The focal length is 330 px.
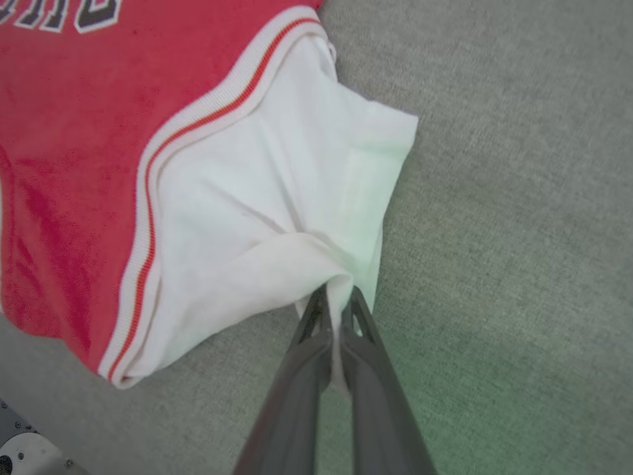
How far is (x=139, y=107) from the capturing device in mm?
124

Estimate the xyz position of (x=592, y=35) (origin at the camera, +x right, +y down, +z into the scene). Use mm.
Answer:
(107, -78, 116)

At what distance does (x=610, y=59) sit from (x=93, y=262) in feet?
0.678

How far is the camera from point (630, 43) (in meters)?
0.113

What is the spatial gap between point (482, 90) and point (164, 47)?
0.124m

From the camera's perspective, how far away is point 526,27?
0.120m

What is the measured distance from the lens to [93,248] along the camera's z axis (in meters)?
0.119

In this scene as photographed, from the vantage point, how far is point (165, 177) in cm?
11.6

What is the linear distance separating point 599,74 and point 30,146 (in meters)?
0.223

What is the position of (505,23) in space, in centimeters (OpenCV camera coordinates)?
(7.4, -8.4, 12.1)

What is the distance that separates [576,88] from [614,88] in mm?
14

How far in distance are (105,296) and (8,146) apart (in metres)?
0.076

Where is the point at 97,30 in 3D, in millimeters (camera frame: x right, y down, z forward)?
(-92, -87, 136)

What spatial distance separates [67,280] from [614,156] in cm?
20.5

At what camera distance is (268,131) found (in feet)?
0.383

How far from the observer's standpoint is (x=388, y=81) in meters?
0.126

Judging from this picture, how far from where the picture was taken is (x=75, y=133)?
0.128m

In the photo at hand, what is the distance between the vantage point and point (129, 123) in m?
0.124
